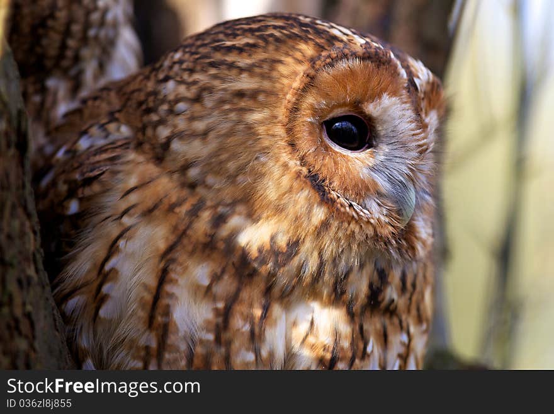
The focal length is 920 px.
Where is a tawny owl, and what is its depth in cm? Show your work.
Position in the image: (250, 203)
Opposite edges: (49, 257), (433, 147)
Size in the image = √((433 − 49)² + (257 − 147)²) = 399 px
True size ≈ 14.0 cm
Depth = focal length × true size ÷ size in the image = 920 × 14.0 ÷ 399 = 32.3 cm
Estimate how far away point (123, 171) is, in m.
0.33
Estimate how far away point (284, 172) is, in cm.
31.4
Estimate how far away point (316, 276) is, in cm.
32.8
